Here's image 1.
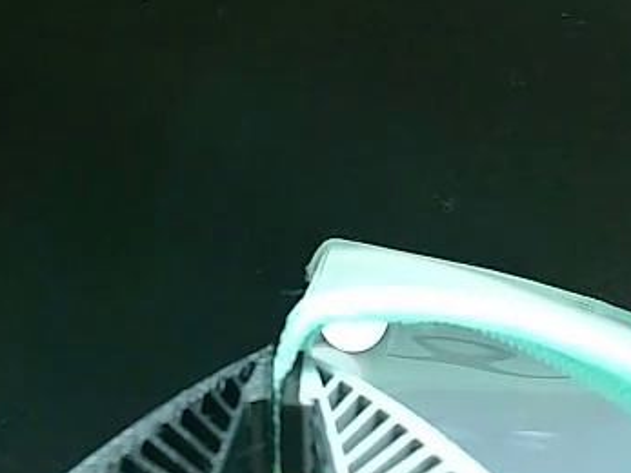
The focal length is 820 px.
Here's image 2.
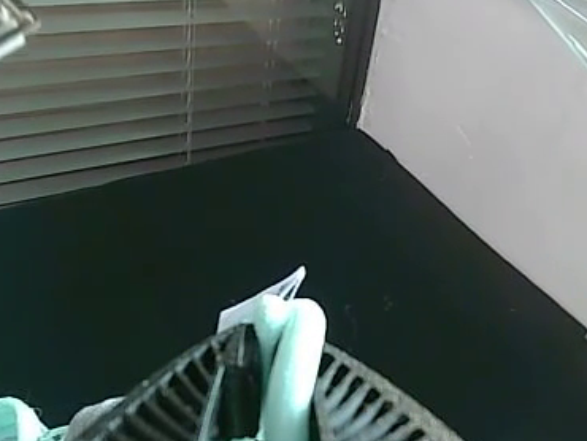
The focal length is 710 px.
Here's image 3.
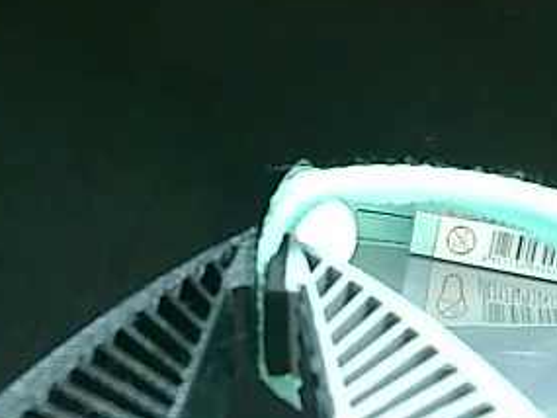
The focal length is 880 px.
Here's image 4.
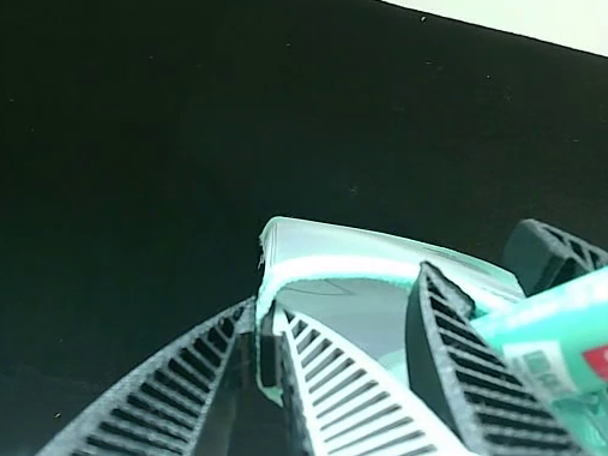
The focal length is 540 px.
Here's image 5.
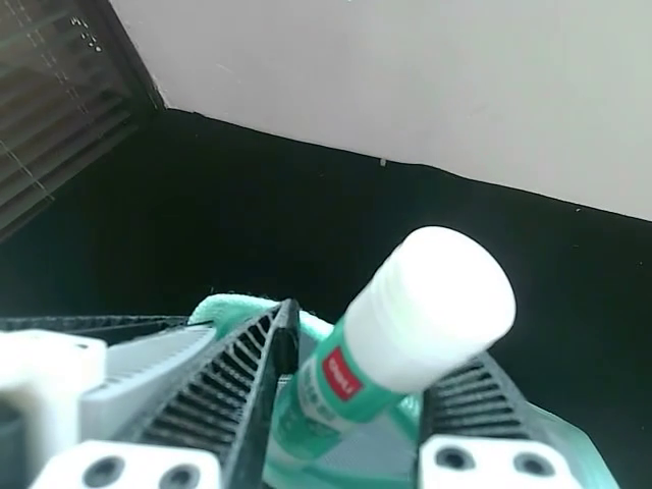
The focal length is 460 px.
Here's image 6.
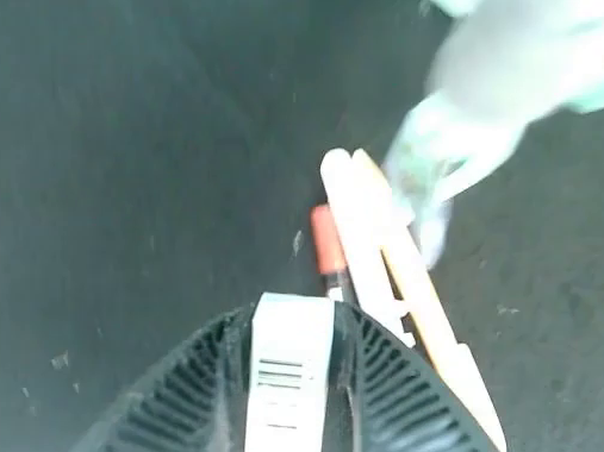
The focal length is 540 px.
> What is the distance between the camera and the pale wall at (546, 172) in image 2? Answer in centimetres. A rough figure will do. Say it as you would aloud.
fifty-seven centimetres
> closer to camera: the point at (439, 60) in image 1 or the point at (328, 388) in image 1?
the point at (328, 388) in image 1
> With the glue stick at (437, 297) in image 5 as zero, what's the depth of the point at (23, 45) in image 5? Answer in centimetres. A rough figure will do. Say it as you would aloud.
forty-two centimetres
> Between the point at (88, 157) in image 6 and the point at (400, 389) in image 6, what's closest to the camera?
the point at (400, 389) in image 6
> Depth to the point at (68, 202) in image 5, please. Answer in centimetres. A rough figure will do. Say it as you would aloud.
fifty-four centimetres
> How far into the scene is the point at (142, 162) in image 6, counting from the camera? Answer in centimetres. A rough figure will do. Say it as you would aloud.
twenty-two centimetres
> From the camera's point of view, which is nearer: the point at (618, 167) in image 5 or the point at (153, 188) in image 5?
the point at (618, 167) in image 5
